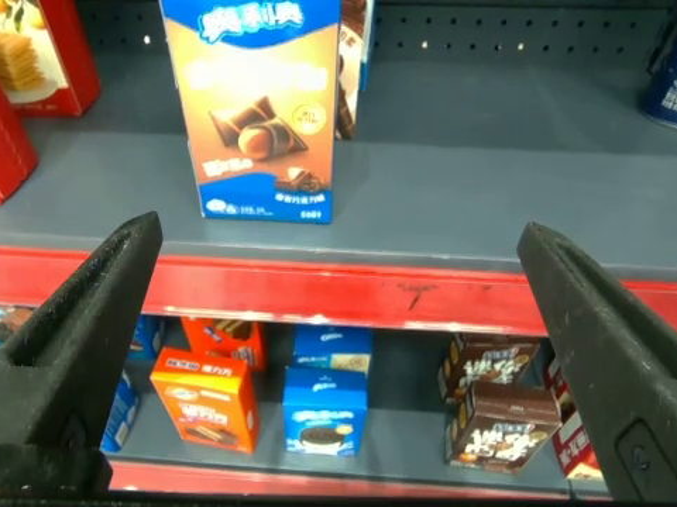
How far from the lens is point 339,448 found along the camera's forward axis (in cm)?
54.5

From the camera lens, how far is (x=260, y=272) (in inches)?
10.43

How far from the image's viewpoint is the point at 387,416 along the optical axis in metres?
0.60

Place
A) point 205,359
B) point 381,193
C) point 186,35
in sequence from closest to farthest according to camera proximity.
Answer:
1. point 186,35
2. point 381,193
3. point 205,359

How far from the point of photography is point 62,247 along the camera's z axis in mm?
267

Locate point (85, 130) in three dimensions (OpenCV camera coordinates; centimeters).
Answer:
(-19.9, -9.7, 35.0)

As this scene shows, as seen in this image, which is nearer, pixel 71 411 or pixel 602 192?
pixel 71 411

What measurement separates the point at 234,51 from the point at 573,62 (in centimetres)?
39.8

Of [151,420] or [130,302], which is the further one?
[151,420]

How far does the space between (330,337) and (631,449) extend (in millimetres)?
455

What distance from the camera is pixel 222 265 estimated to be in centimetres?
26.5

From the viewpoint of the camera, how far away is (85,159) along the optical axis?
32.2 centimetres

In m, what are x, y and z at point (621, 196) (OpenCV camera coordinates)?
(0.189, -0.038, 0.325)

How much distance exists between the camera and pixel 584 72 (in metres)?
0.47

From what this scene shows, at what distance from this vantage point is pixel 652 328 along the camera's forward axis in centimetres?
9.2

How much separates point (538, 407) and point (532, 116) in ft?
0.94

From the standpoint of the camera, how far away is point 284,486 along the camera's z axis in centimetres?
54.9

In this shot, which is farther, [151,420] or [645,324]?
[151,420]

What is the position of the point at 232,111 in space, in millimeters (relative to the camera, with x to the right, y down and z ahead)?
(-56, -74, 239)

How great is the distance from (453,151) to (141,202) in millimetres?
225

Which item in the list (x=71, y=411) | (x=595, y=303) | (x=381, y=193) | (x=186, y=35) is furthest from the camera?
(x=381, y=193)

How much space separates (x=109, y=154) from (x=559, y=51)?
17.55 inches

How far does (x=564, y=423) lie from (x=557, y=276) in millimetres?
552
